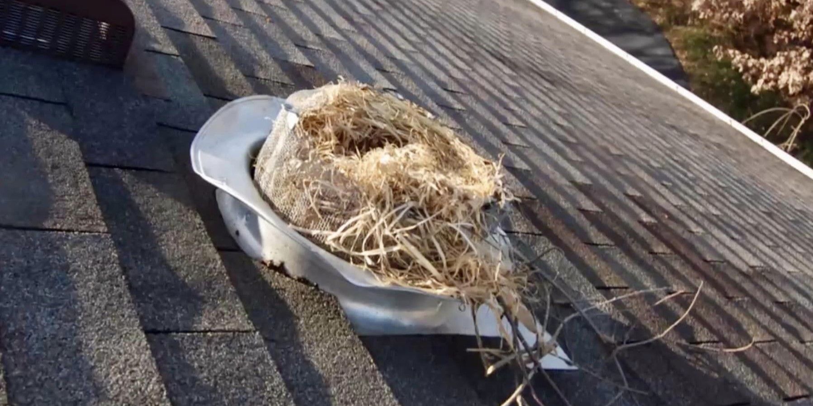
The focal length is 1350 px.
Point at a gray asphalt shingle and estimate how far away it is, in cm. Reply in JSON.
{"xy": [167, 253], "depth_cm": 111.2}
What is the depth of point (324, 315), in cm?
114.8
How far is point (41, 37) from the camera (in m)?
1.290
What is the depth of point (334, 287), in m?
1.167
